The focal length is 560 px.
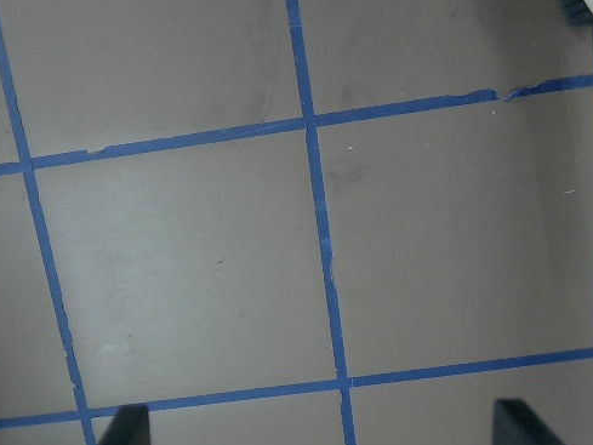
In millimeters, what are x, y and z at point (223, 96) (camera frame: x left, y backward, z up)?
(60, -459, 104)

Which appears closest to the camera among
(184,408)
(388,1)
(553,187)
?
(388,1)

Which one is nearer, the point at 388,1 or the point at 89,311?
the point at 388,1

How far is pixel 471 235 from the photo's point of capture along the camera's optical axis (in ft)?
1.597

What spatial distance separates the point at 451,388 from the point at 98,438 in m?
0.335

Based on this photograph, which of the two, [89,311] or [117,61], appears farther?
[89,311]

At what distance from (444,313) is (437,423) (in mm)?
109

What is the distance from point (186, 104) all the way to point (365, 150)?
154mm

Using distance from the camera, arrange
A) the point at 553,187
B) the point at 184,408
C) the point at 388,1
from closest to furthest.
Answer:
the point at 388,1, the point at 553,187, the point at 184,408

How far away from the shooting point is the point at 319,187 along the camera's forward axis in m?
0.477

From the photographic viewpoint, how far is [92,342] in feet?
1.676

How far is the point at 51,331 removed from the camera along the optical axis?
0.508 metres

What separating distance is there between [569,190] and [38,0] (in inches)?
18.28

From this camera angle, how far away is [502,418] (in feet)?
0.464

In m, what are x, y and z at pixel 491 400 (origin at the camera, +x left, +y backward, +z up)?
(-0.179, -0.523, -0.163)

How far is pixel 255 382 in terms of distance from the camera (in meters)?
0.520

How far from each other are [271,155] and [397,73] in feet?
0.403

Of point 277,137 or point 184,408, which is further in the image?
point 184,408

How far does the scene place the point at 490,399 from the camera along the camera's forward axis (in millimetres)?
523

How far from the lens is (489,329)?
507 millimetres

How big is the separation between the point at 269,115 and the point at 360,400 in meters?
0.273

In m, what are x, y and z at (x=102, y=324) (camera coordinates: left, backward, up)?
(0.176, -0.507, -0.092)

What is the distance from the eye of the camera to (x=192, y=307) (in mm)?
503
